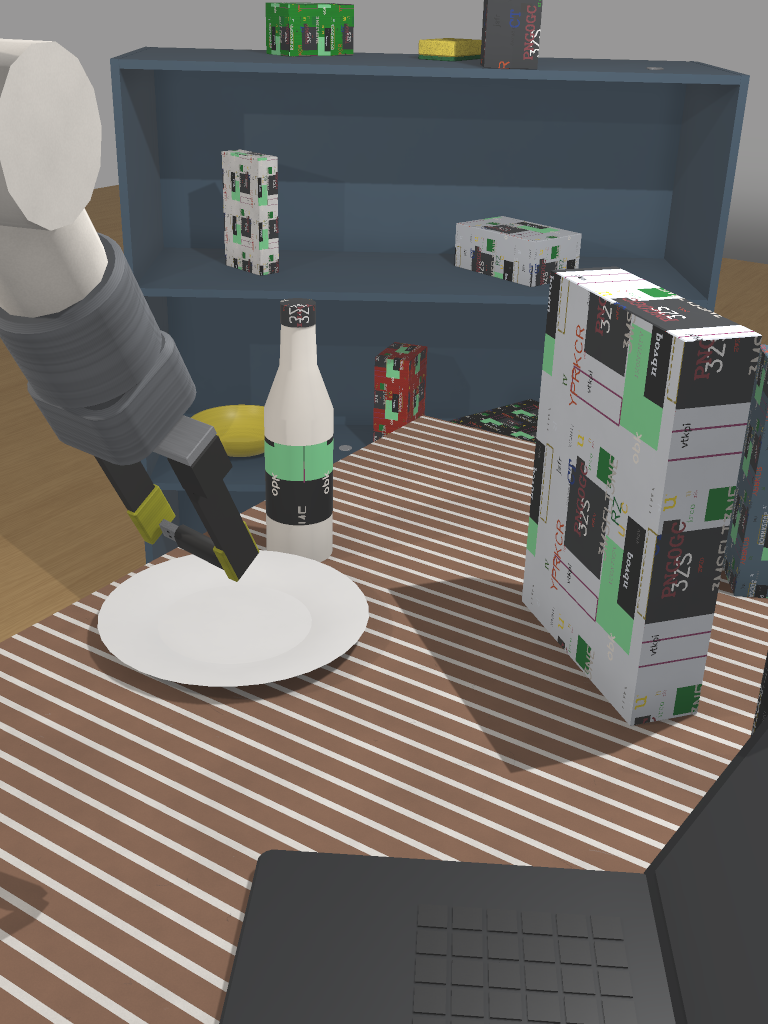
The plate located at column 233, row 620 is at a depth of 92.1 centimetres.
From where the picture was taken, the box located at column 635, row 483 is about 76.5 centimetres away.
Taking depth into account, the box located at column 635, row 483 and the bottle located at column 299, row 442 are 31.7 centimetres apart.
The 3D distance between the plate located at column 233, row 620 and the plug located at column 191, row 541 comes to 30.8 centimetres.
